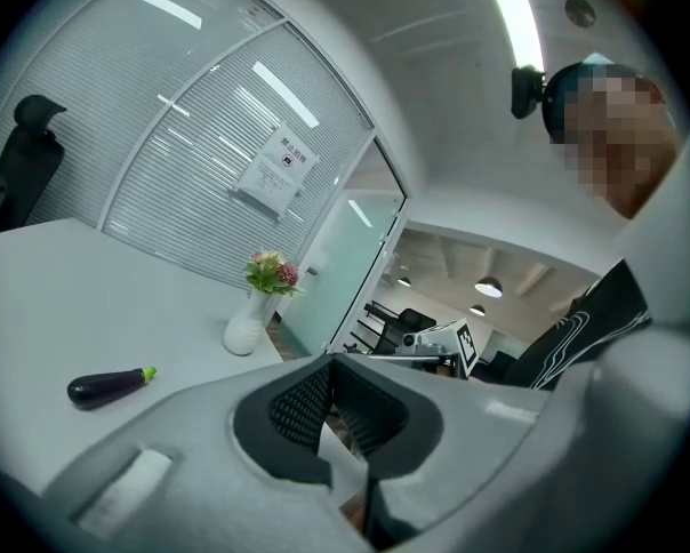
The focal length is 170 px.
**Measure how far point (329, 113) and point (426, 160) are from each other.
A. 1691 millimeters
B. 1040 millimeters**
A.

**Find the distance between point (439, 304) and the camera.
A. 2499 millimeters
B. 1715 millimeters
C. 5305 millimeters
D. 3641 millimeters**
C.

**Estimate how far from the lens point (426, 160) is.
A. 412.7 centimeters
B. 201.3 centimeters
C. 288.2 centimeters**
B.

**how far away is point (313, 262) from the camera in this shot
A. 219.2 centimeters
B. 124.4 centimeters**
A.

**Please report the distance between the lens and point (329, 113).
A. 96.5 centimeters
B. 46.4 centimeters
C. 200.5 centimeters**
A.

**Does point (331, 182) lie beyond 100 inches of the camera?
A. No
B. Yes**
A.

